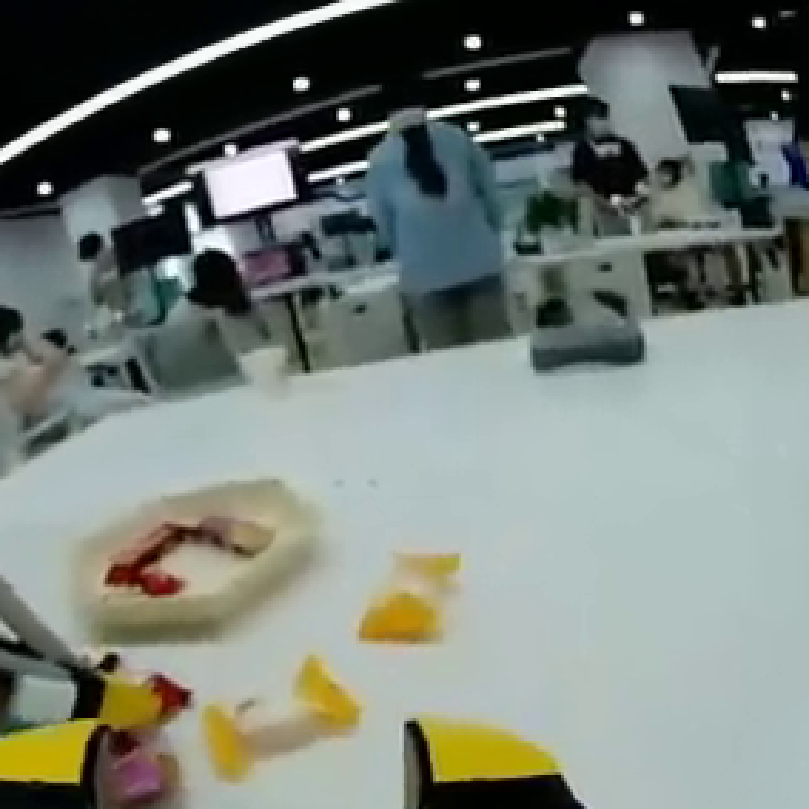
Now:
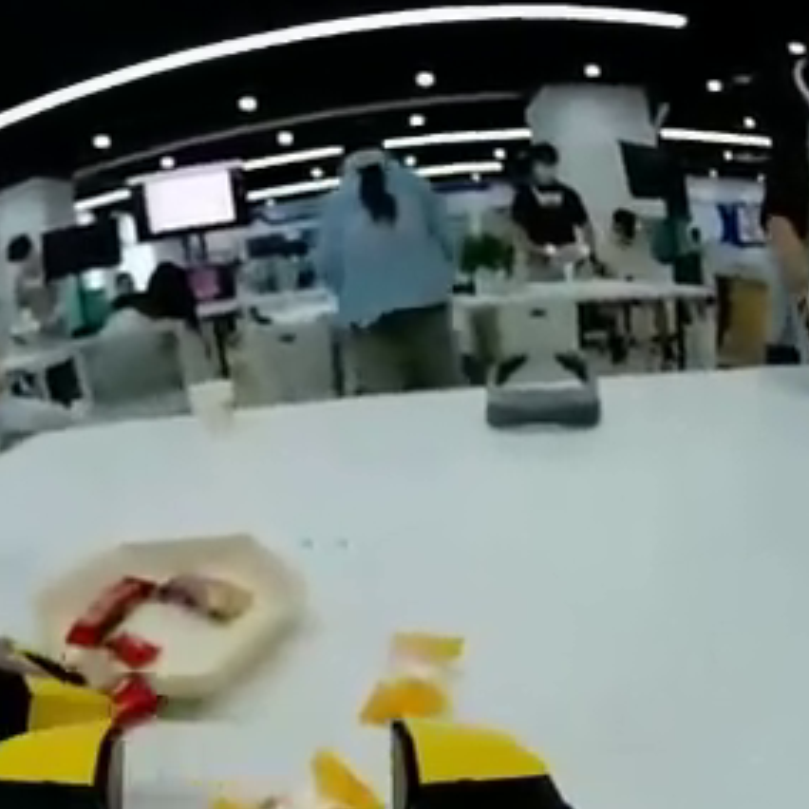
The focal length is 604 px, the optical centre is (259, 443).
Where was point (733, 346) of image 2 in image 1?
[806, 288]
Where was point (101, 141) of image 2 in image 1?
[161, 134]
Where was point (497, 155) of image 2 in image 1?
[557, 113]
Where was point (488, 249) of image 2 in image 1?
[550, 207]
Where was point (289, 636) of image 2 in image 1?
[303, 566]
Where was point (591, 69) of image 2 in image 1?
[634, 17]
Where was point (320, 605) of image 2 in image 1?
[338, 537]
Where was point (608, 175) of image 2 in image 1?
[663, 122]
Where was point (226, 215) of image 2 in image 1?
[287, 194]
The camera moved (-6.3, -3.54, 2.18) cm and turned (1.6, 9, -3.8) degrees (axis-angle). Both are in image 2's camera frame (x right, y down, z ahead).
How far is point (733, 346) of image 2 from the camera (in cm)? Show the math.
Match in image 1: (806, 288)
Lens distortion: too large to triangulate
Depth ≈ 328.6 cm
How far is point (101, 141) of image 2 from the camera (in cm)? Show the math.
Match in image 1: (161, 134)
Lens distortion: too large to triangulate
Depth ≈ 492.8 cm
